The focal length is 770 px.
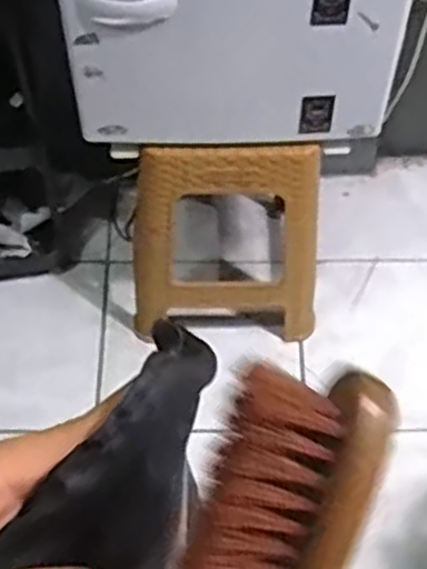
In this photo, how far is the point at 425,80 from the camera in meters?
1.650

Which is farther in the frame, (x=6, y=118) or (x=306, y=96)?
(x=6, y=118)

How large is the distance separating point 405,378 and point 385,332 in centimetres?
10.9

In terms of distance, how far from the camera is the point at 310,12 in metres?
1.046

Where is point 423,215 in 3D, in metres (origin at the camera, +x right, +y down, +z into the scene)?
(0.468, -0.150, 1.762)

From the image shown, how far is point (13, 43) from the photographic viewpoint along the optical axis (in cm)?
130.9

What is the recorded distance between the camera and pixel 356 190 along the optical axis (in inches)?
71.02

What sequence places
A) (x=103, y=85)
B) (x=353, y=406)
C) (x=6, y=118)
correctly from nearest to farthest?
(x=353, y=406) → (x=103, y=85) → (x=6, y=118)

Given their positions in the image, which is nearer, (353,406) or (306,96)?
(353,406)

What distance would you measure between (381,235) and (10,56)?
2.813 ft

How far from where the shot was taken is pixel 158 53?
43.18 inches

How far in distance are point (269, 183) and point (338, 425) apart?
109.4 centimetres

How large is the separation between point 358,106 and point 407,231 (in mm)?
625

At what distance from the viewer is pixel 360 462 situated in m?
0.184

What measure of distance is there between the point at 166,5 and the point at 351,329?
0.802 meters

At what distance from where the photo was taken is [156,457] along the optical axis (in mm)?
231

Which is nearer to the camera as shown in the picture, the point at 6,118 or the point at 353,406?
the point at 353,406

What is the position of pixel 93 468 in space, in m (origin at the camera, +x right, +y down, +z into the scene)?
(-0.034, 0.052, 0.214)

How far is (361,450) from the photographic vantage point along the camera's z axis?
0.184m

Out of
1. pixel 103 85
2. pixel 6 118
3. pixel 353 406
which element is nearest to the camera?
pixel 353 406

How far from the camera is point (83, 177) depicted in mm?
1591

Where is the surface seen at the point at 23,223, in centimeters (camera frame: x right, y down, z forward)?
(-37.5, -11.6, 156.0)

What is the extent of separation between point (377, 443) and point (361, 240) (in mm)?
1567
